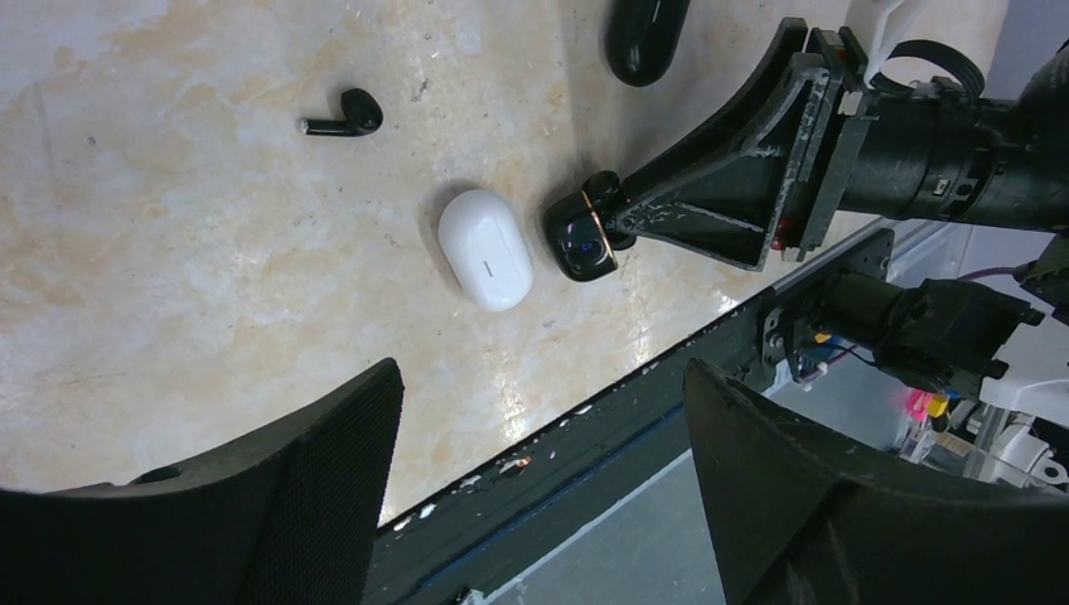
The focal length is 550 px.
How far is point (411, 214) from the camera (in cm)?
26.0
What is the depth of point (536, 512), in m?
0.40
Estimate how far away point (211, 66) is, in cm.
19.4
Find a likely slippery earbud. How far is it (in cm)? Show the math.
Pixel: (362, 110)
Edge pixels: (324, 135), (375, 101)
Apparent span = √((375 - 324)² + (135 - 101)²) = 61 px
True span ≈ 2.5 cm
Distance from the camera = focal length · true span / apparent span = 550 · 2.5 / 61 = 22.5 cm
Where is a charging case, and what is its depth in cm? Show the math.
Pixel: (480, 238)
Edge pixels: (459, 195), (513, 304)
Apparent span = √((513 - 459)² + (304 - 195)²) = 122 px
True span ≈ 6.3 cm
Distance from the camera = focal length · true span / apparent span = 550 · 6.3 / 122 = 28.4 cm
